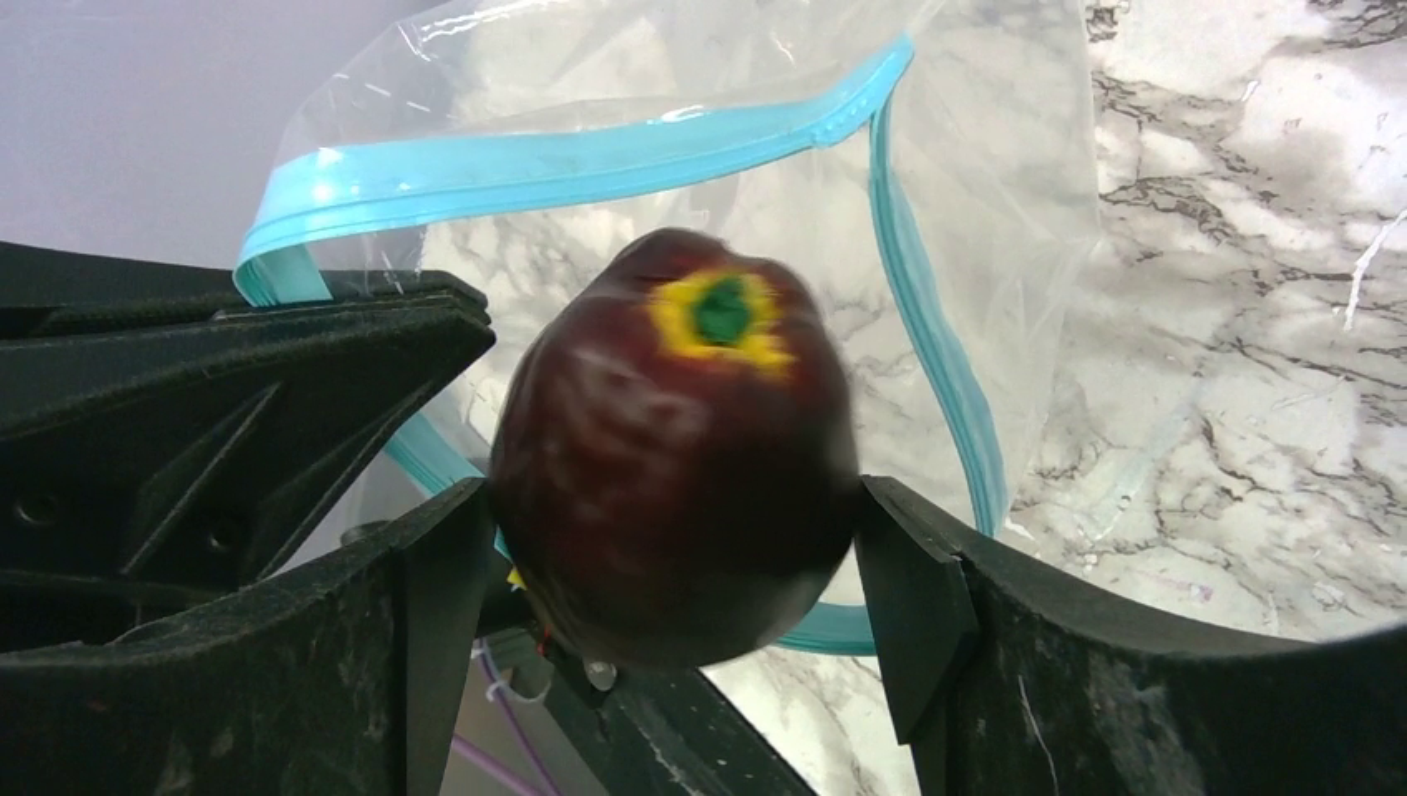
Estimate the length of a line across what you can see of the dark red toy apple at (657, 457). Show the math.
True size ~ 6.7 cm
Opposite edges: (496, 516), (847, 389)
Size in pixels = sqrt((847 - 496)**2 + (516 - 389)**2) = 373 px
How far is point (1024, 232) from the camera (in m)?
0.275
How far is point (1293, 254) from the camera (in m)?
0.222
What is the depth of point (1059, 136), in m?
0.264
